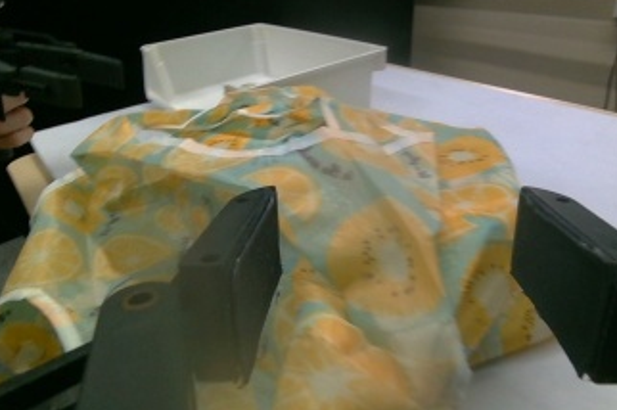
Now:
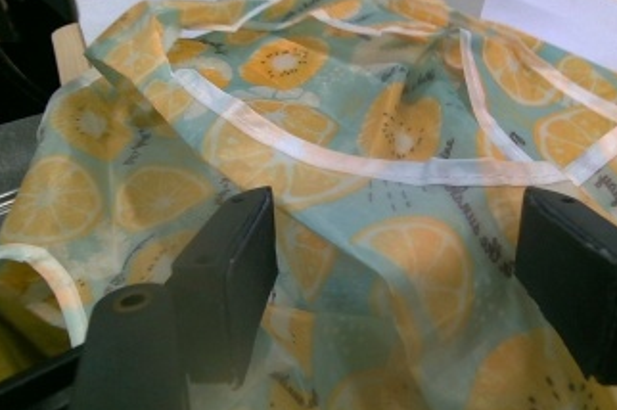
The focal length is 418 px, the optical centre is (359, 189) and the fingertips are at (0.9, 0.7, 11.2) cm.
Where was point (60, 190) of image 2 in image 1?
[51, 251]
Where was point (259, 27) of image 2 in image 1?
[202, 128]
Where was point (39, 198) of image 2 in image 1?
[34, 257]
